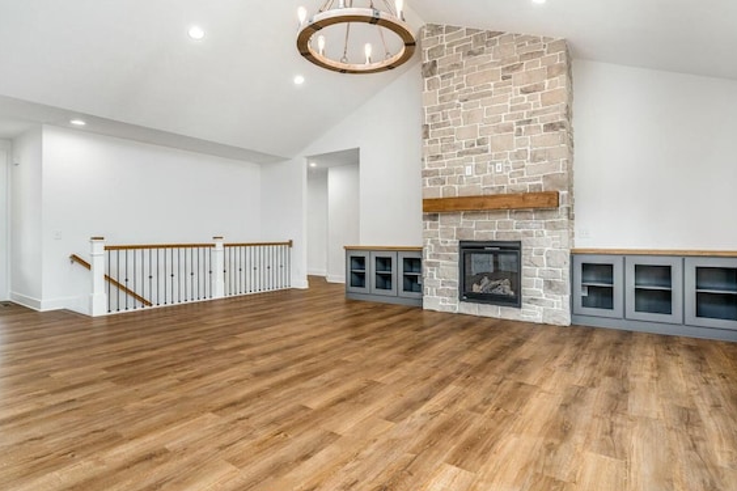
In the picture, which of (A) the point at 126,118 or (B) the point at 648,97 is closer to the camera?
(B) the point at 648,97

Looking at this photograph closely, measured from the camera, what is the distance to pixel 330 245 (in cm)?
990

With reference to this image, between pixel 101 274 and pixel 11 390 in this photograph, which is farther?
pixel 101 274

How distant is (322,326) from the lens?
491 cm

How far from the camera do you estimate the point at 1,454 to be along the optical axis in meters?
2.16

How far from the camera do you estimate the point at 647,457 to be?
6.56 ft

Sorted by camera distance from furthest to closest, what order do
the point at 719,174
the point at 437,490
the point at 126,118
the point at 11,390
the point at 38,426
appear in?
the point at 126,118, the point at 719,174, the point at 11,390, the point at 38,426, the point at 437,490

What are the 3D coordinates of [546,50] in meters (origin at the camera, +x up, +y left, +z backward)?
(2.38, -2.18, -4.88)

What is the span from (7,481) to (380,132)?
6404 millimetres

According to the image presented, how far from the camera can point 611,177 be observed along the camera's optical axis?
5.05 meters

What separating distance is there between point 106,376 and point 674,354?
4.88 metres

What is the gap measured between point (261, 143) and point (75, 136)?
109 inches

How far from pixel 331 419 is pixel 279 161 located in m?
7.02

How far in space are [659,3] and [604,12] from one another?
1.81 ft

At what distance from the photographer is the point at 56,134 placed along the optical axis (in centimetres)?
628

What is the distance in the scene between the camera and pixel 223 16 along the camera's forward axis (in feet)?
16.1

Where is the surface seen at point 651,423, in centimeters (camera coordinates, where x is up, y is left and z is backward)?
(-104, -166, -236)

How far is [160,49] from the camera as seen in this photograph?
196 inches

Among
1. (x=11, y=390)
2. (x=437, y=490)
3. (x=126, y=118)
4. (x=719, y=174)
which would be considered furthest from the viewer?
(x=126, y=118)

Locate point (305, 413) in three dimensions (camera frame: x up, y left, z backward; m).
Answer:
(-1.03, 0.38, -2.57)

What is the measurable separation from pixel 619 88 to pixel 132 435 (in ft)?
19.6

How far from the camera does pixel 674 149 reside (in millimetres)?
4673
